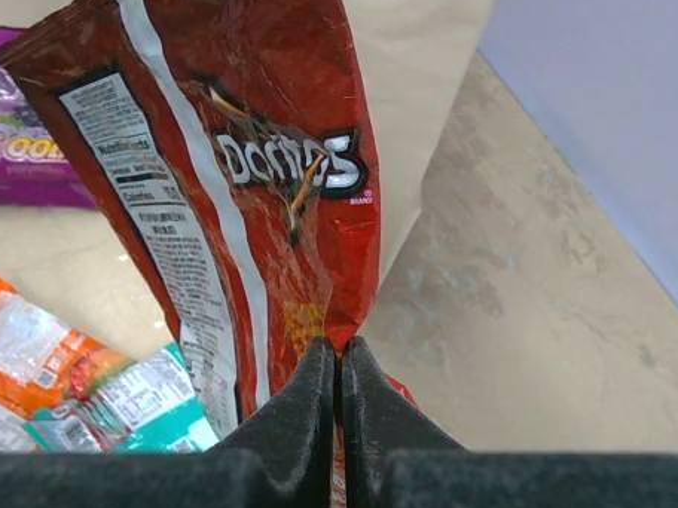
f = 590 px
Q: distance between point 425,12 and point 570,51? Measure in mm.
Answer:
366 millimeters.
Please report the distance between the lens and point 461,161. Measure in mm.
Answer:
639 millimeters.
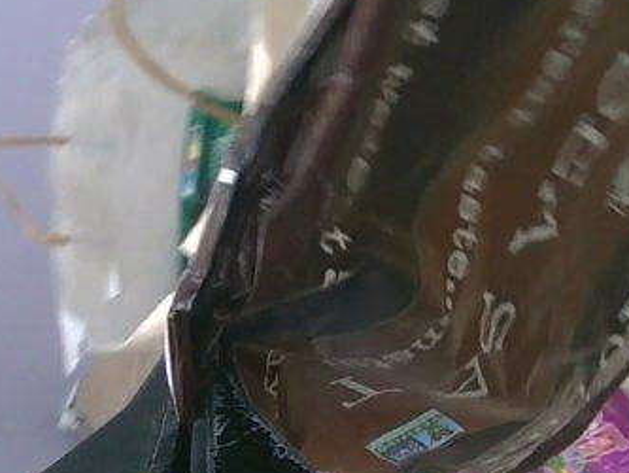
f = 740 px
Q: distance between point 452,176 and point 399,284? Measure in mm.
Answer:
24 millimeters.
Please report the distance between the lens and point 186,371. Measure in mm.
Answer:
112 millimeters.
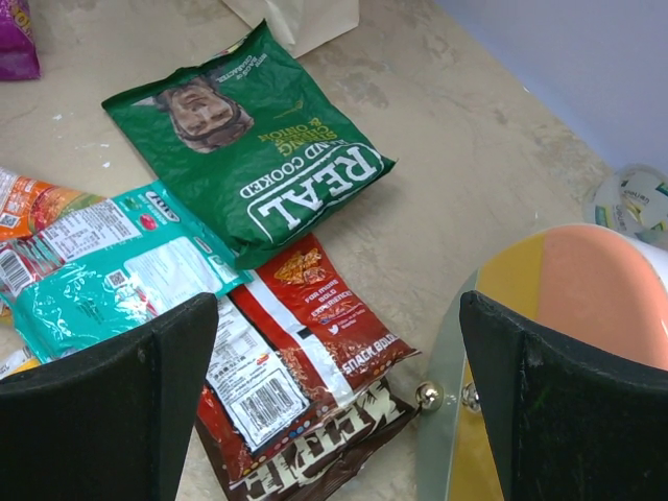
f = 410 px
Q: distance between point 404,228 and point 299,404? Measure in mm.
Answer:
220 millimeters.
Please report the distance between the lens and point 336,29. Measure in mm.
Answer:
502 millimeters.
